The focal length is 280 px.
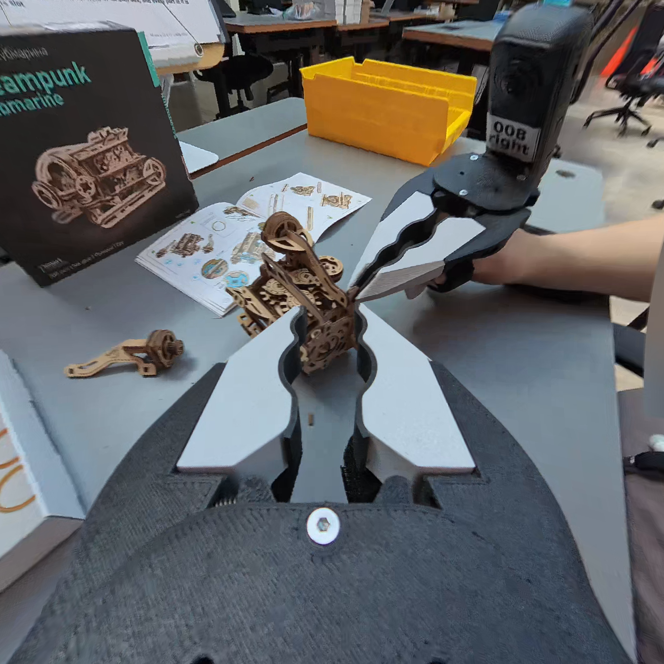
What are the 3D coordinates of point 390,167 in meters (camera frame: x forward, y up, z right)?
(0.510, 0.301, 0.107)

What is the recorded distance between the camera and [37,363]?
0.23 metres

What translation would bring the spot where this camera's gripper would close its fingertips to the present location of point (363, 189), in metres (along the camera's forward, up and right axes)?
(0.300, 0.217, 0.051)

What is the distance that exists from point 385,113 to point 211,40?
28.0 cm

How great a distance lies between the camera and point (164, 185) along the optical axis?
329 mm

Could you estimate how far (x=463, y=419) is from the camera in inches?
2.93

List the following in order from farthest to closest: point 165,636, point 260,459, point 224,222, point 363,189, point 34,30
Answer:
point 363,189 > point 224,222 > point 34,30 > point 260,459 > point 165,636

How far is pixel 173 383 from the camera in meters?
0.23

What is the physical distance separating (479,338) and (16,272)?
0.48 metres

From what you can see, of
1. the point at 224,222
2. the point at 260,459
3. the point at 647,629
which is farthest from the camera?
the point at 224,222

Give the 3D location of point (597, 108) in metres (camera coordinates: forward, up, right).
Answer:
(3.649, 2.933, 3.481)

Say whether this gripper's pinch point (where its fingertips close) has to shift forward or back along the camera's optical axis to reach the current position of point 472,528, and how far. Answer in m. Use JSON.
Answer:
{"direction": "back", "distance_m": 0.103}

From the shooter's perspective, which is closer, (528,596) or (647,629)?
(528,596)

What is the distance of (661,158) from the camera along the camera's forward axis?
2745 millimetres

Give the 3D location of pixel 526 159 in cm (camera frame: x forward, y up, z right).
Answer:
(20.2, 12.5, 14.1)

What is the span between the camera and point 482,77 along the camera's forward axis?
1.51 m

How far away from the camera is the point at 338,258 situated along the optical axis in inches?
13.29

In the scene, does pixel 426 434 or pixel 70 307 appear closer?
pixel 426 434

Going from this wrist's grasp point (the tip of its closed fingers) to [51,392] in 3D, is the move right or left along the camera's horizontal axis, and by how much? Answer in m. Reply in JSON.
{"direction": "left", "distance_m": 0.217}

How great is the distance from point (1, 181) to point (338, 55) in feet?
11.87

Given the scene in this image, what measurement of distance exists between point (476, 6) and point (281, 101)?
6.56 metres

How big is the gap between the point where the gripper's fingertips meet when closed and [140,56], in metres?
0.32

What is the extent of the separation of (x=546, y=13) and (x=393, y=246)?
0.13 m

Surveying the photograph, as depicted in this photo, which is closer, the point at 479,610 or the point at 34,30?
the point at 479,610

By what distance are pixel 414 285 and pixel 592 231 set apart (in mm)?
231

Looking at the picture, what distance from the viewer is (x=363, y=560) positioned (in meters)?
0.05

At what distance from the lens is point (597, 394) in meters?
0.24
